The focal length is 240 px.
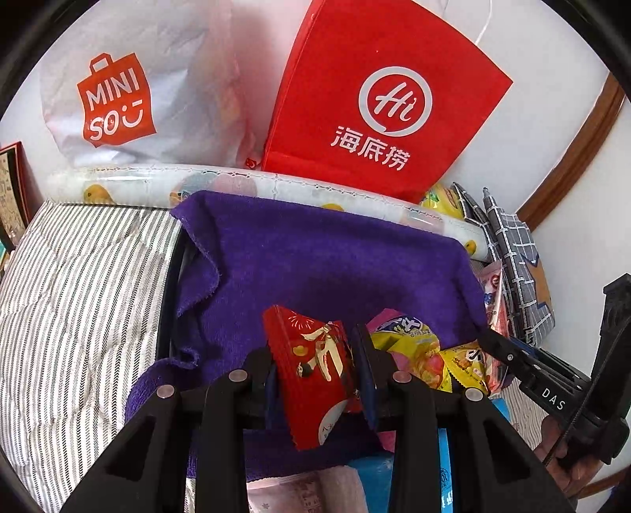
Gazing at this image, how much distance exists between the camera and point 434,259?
0.965 ft

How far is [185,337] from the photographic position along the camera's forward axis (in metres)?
0.130

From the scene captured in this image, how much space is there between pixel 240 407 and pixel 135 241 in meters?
0.194

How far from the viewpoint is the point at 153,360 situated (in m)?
0.129

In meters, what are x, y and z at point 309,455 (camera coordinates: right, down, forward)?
(-0.006, 0.107, 0.108)

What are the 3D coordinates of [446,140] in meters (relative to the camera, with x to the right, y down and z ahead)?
(0.154, -0.155, 0.236)

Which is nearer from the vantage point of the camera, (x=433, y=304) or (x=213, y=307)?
(x=213, y=307)

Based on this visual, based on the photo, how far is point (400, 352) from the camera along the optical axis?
13.2cm

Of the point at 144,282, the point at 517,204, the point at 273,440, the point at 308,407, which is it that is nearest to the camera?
the point at 308,407

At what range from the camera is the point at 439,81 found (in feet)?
0.575

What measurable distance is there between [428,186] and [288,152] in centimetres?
19.3

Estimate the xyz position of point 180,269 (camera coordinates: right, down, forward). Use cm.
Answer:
(-10.1, 0.1, 15.5)

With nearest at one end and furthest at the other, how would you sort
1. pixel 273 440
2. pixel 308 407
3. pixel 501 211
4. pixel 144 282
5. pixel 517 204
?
pixel 308 407 < pixel 273 440 < pixel 144 282 < pixel 501 211 < pixel 517 204

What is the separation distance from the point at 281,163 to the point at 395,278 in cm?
18.1

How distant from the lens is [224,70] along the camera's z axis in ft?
0.518

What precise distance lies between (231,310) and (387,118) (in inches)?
9.53

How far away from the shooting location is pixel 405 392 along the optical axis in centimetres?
6.5

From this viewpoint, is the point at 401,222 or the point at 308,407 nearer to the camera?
the point at 308,407

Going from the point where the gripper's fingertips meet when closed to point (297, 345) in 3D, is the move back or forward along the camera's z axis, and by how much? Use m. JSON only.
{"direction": "back", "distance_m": 0.043}

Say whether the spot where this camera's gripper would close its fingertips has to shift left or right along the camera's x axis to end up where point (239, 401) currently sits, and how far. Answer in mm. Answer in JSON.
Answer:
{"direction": "left", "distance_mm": 25}

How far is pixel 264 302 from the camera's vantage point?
0.186 metres

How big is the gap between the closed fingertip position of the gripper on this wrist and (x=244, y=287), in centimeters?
8.4

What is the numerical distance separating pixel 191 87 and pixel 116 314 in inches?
7.53

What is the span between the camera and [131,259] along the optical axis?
163mm

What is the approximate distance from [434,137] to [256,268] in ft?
0.809

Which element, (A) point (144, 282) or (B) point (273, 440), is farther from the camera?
(A) point (144, 282)

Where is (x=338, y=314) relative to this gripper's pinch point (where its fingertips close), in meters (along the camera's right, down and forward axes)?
(0.016, 0.005, 0.074)
